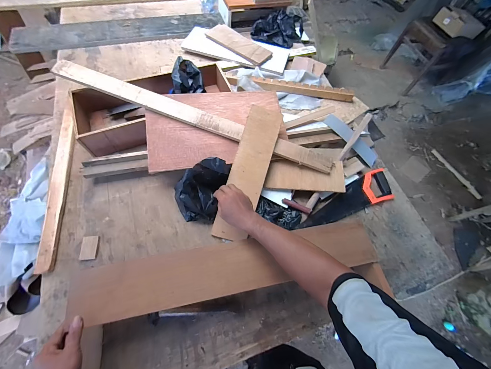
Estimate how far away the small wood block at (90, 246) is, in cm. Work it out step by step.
Edge pixels: (91, 235), (87, 260)
Real size ≈ 7.5 cm
Size in the image = √((91 - 87)² + (260 - 235)²) = 25 px
Focal length ≈ 220 px
Distance = focal length × real size / size in the image = 220 × 7.5 / 25 = 66.0 cm
